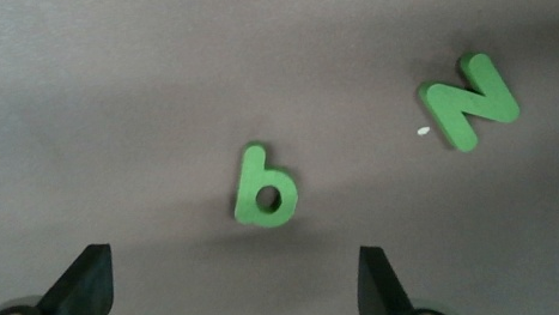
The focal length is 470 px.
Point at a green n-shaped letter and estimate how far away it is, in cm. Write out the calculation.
Position in the image: (492, 102)
Edge pixels: (438, 122), (502, 79)
Apparent size = √((502 − 438)² + (122 − 79)²) = 77 px
True size ≈ 3.0 cm
Distance from the camera = focal length × true size ÷ apparent size = 470 × 3.0 ÷ 77 = 18.3 cm
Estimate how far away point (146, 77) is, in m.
0.184
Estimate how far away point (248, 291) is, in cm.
19.9
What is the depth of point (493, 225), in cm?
20.0
